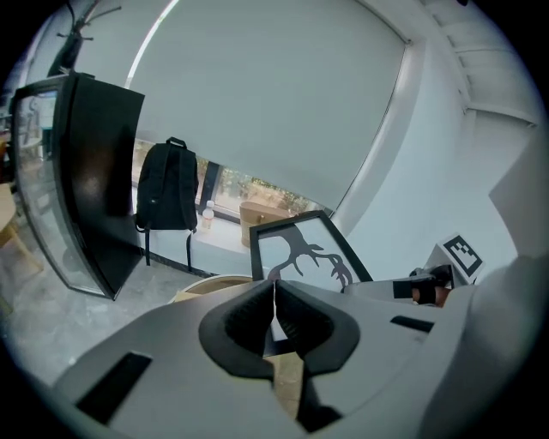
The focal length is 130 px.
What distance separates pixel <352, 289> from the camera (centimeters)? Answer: 12.9
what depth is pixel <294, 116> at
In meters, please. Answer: 0.638
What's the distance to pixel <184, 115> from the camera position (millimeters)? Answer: 552
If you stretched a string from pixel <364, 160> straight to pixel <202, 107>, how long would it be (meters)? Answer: 1.126
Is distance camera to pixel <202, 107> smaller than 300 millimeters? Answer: No
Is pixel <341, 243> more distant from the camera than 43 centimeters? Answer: No
